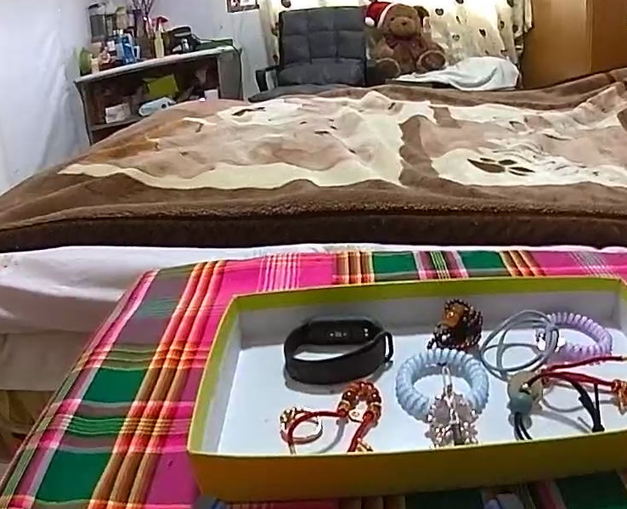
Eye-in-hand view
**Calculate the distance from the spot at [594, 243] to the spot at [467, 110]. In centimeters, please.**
111.6

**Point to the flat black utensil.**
no flat black utensil in this image

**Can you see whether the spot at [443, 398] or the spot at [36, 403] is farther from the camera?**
spot at [36, 403]

